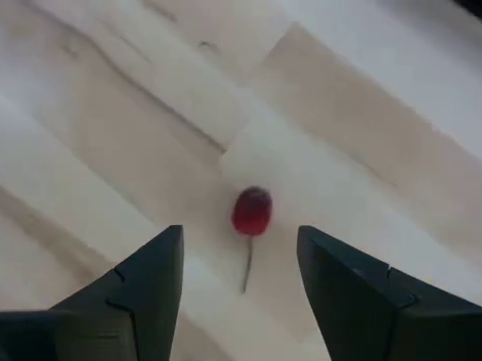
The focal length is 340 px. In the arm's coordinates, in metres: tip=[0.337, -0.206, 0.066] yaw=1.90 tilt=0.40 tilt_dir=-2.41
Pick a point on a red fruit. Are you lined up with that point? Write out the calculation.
Red fruit: at (252, 213)
Where the gripper would land: (258, 222)
Gap right in the image ≈ -0.003 m
Gap up in the image ≈ 0.005 m
Image right, in the arm's axes = (cos(yaw), sin(yaw)) = (cos(1.90), sin(1.90)) = (-0.323, 0.946)
Image up, in the arm's axes = (-sin(yaw), cos(yaw)) = (-0.946, -0.323)
Move = gap right * image right + gap up * image up = -0.003 * (-0.323, 0.946) + 0.005 * (-0.946, -0.323) = (-0.004, -0.004) m
Target = tip + move = (0.337, -0.206) + (-0.004, -0.004) = (0.333, -0.210) m
Distance to move = sqrt((-0.004)^2 + (-0.004)^2) = 0.006 m
Lined up (within 0.02 m)? 0.006 < 0.02, so yes
